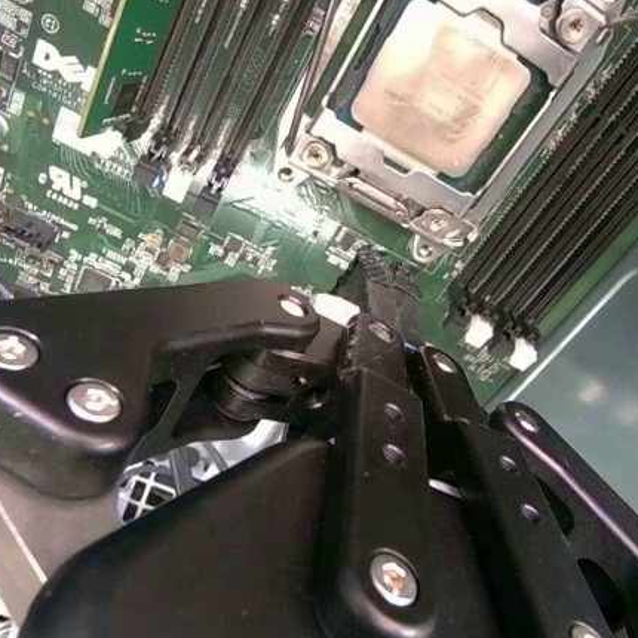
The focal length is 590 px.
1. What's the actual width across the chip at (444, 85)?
Approximately 4 cm
